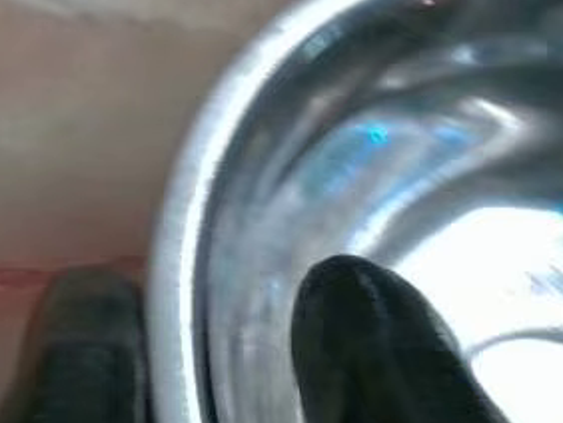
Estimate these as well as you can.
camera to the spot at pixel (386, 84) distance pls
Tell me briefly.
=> Looks like 5.5in.
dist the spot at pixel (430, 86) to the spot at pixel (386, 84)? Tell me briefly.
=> roughly 0.4in
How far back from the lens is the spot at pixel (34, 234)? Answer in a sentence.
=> Its depth is about 5.8in.
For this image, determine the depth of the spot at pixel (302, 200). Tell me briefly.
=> Maybe 5.3in.
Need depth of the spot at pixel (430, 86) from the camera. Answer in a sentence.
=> That's 5.7in.
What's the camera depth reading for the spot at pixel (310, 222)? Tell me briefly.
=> Looks like 5.4in.
